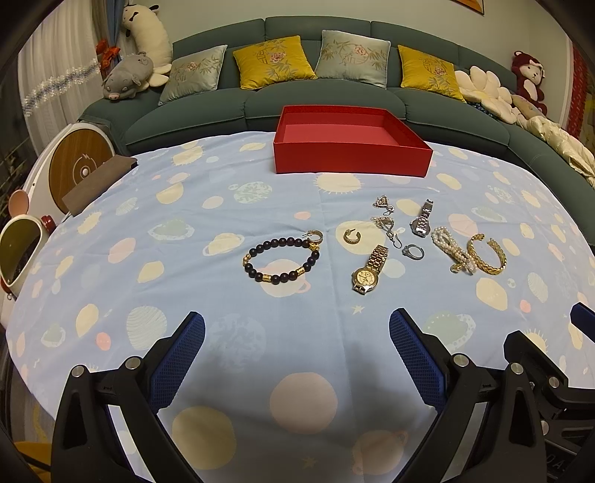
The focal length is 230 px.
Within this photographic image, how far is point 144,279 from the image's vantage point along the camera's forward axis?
8.13 inches

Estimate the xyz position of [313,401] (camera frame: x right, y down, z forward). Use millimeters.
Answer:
(10, 105, 135)

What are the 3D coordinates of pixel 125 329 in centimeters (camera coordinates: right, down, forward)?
(-16.8, 7.7, 16.7)

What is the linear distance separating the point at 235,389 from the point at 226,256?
0.131 metres

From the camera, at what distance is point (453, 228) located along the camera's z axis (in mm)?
242

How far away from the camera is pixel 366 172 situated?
1.062ft

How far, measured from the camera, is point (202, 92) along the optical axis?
1.012m

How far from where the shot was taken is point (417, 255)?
21.8 centimetres

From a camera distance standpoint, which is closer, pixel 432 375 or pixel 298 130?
pixel 432 375

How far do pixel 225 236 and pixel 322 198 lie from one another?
0.128m

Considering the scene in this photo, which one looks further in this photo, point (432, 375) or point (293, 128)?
point (293, 128)

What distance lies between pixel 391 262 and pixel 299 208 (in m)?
0.123

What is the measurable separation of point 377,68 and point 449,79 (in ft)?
1.553

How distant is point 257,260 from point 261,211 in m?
0.074

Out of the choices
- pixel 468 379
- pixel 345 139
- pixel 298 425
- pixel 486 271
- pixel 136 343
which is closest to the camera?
pixel 468 379

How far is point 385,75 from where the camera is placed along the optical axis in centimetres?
97.3

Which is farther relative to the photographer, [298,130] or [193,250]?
[298,130]

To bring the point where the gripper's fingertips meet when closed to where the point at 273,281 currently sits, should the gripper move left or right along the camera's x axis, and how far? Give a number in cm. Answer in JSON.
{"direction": "left", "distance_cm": 2.2}

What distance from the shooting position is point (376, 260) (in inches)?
8.09

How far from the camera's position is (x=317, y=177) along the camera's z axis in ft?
1.037

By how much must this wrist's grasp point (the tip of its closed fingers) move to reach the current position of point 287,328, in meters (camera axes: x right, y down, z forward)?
(-0.009, 0.027, 0.044)

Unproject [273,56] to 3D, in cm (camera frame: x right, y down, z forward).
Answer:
(-14.3, -108.0, 94.7)

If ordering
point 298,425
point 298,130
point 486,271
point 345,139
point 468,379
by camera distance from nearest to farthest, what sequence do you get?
point 468,379 < point 298,425 < point 486,271 < point 345,139 < point 298,130

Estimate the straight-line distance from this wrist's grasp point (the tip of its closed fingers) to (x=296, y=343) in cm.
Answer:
5.1

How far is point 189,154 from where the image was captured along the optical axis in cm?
39.3

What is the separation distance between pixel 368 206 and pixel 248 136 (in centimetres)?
32.0

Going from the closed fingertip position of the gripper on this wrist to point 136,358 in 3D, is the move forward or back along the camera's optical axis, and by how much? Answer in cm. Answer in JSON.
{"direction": "back", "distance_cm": 6.6}
